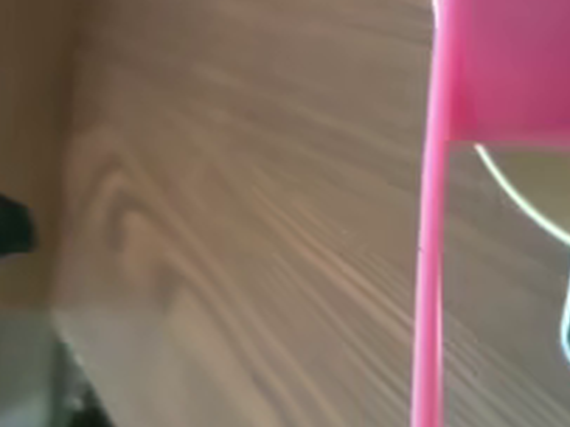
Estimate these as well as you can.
Out of the point at (88, 161) and the point at (144, 389), closest to the camera is the point at (144, 389).
The estimated depth of the point at (181, 80) from the camera is 68.3 cm.
Between the point at (18, 220) and the point at (18, 167), the greater distance from the camera belongs to the point at (18, 167).
The estimated distance from the point at (102, 49) to the point at (80, 122) is 9.2 cm.
The camera sees the point at (80, 122) at a depth of 91.4 cm.
Along the camera's viewing axis, the point at (102, 49) is 85.1 cm out.
Taking depth into account, the point at (18, 220) and the point at (18, 167) are 68.1 cm apart.
